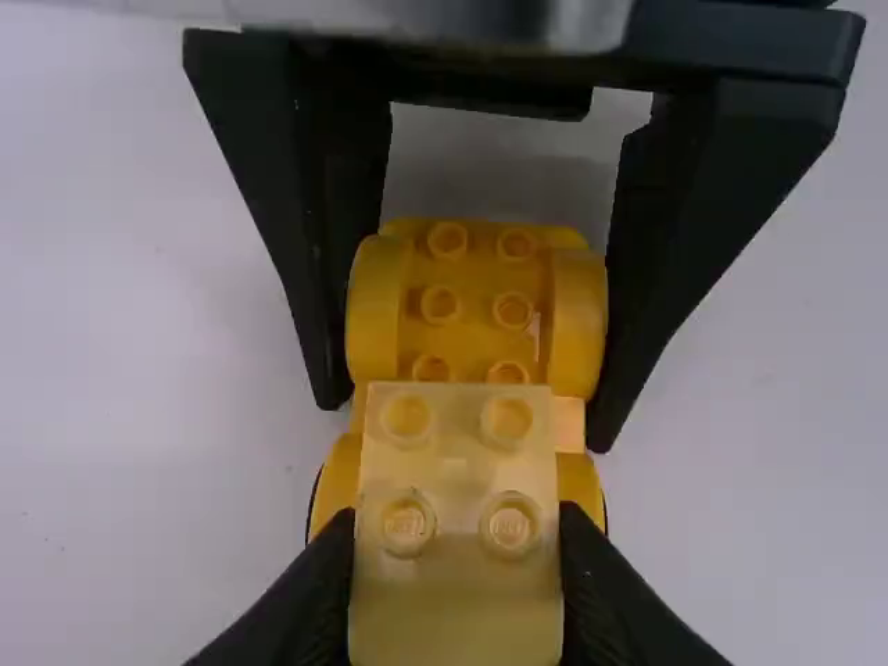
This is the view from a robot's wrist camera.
1. Report the depth value at the pale yellow block near (457,598). [inches] Roughly is fine.
around 3 inches
